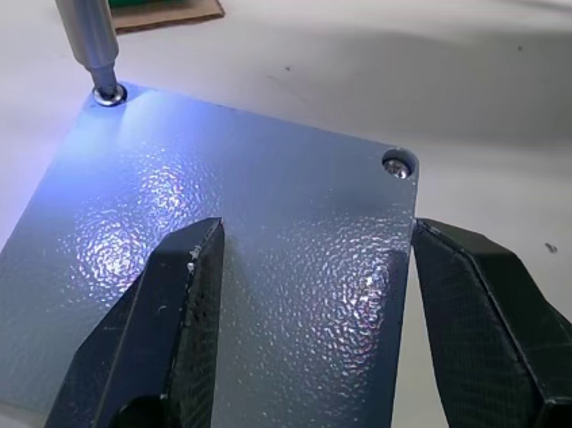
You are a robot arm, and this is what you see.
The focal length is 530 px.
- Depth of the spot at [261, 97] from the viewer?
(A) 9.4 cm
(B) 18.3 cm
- (B)
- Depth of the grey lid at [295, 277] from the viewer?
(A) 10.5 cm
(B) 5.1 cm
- (A)
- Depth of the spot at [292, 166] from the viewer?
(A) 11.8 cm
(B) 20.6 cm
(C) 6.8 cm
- (A)
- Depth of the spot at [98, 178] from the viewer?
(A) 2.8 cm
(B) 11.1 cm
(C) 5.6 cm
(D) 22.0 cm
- (B)
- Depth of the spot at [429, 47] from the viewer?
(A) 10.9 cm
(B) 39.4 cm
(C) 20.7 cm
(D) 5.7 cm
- (C)
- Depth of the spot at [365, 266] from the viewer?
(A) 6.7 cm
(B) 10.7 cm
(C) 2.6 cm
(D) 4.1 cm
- (B)
